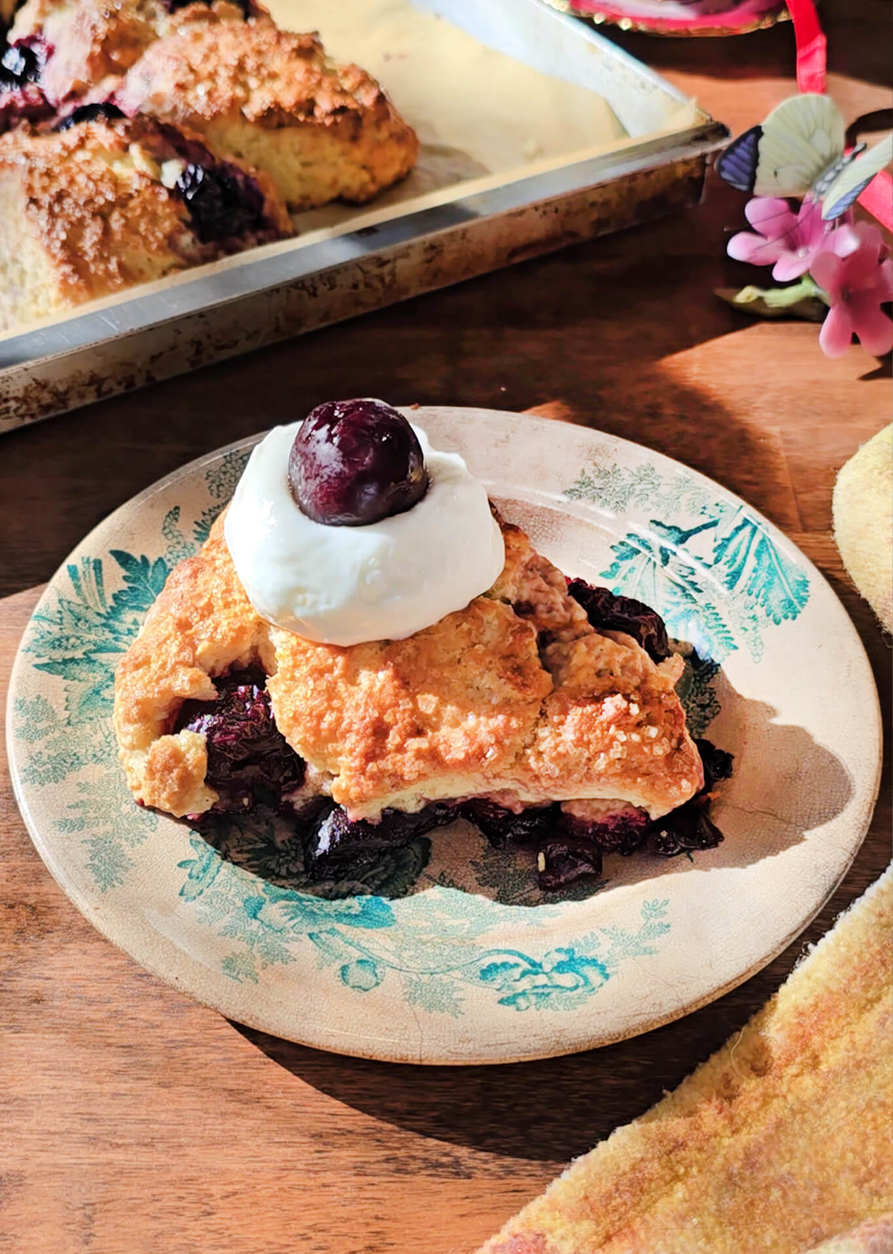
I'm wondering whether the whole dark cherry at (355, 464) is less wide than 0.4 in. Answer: No.
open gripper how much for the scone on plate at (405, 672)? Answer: That'd be about 4.6 in.
